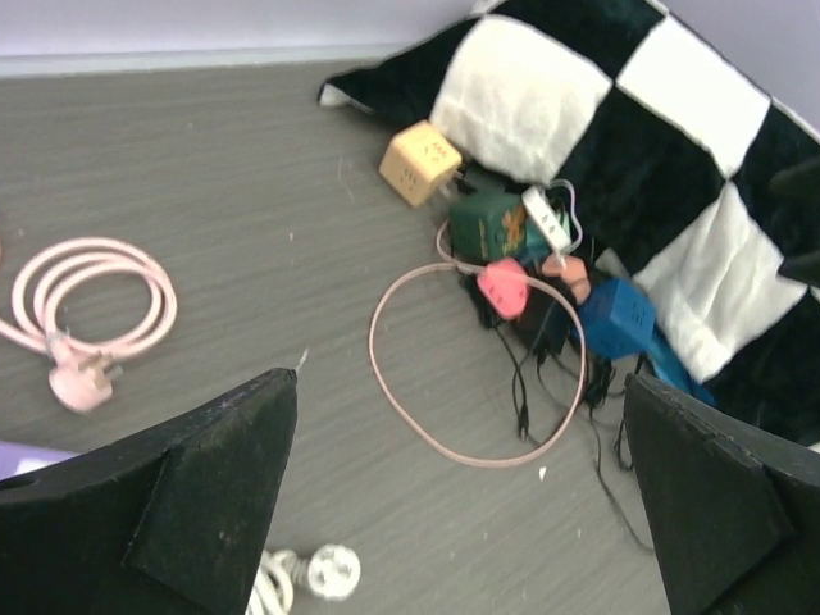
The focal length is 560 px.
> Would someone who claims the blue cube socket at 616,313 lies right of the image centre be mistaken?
no
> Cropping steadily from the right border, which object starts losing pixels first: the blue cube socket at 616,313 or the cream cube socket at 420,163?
the blue cube socket
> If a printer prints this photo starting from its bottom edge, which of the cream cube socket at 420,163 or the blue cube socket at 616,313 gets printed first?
the blue cube socket
